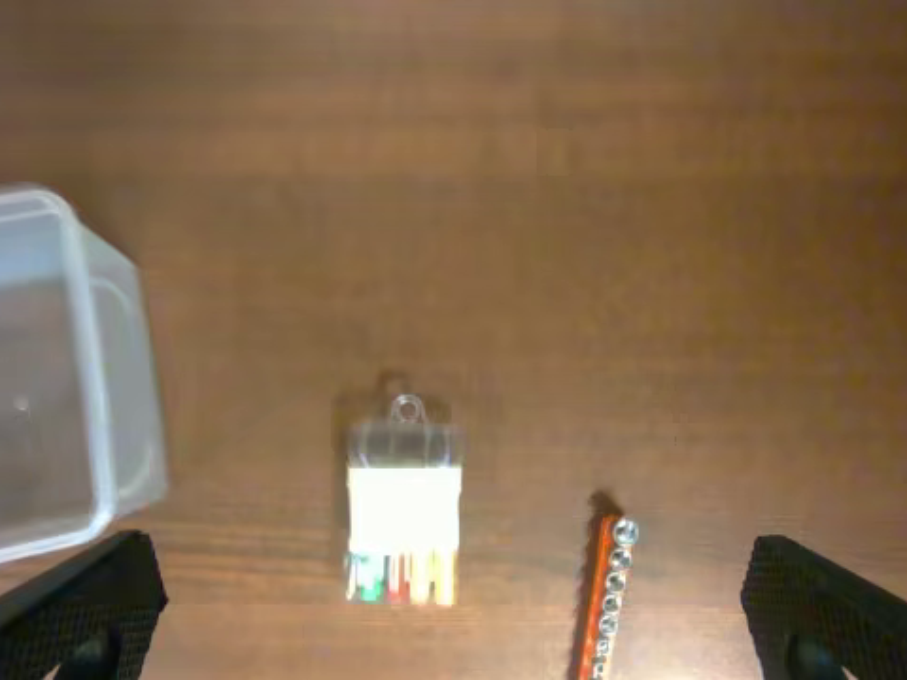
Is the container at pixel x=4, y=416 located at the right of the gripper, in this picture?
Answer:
No.
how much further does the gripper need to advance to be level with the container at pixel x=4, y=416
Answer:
About 268 millimetres.
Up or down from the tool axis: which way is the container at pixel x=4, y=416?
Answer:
Down.
